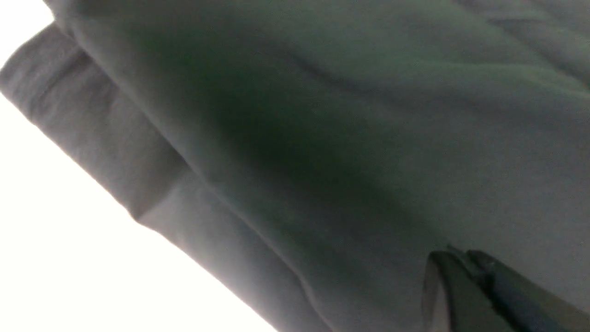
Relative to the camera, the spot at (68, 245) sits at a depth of 0.257 meters.
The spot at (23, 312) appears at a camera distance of 0.267 meters.
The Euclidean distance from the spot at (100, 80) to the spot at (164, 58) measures 0.043 meters.
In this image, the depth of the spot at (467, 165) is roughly 0.225 meters.
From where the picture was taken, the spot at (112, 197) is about 0.247 meters away.
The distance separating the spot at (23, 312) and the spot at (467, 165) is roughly 0.285 meters.
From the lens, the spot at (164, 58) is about 0.240 meters away.
